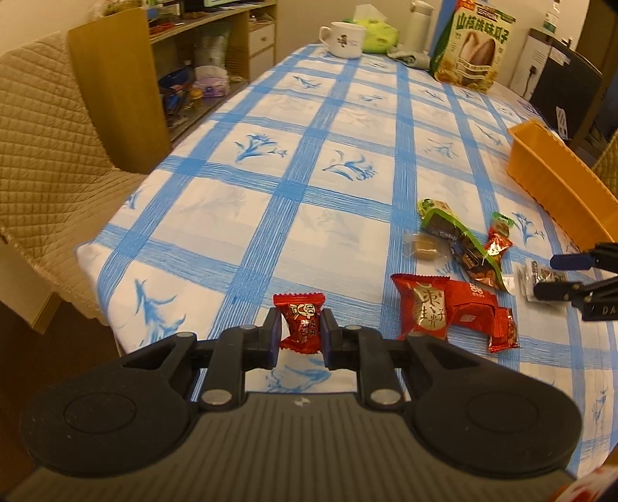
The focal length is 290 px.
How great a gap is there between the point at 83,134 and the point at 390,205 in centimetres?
86.3

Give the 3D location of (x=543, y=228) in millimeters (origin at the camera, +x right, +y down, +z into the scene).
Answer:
(330, -21, 291)

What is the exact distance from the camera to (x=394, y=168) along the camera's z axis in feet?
1.051

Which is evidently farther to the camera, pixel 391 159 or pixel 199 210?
pixel 391 159

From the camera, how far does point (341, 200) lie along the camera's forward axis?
28.2 cm

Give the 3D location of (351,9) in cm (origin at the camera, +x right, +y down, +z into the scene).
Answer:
(23.6, -110.3, 100.9)

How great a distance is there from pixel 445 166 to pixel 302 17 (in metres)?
1.301

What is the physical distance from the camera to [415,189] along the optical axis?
0.989 feet

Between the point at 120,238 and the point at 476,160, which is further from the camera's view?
the point at 476,160

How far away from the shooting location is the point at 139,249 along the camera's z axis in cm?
23.2

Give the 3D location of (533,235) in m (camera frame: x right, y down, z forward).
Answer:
(0.296, -0.011, 0.280)

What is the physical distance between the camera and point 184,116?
87.8 centimetres

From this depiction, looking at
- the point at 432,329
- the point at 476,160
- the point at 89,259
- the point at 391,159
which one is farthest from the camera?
the point at 476,160

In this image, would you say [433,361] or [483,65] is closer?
[433,361]

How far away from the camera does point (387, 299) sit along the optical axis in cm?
22.0

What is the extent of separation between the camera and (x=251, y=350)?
9.2 cm

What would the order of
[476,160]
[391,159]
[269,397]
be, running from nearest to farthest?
[269,397] → [391,159] → [476,160]

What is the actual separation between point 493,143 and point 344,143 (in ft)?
0.962

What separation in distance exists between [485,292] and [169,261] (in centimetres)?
26.8

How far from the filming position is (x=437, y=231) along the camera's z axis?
0.242m

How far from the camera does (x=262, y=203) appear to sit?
272mm

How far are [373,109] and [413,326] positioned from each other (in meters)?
0.355

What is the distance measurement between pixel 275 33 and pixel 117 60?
92.1 centimetres
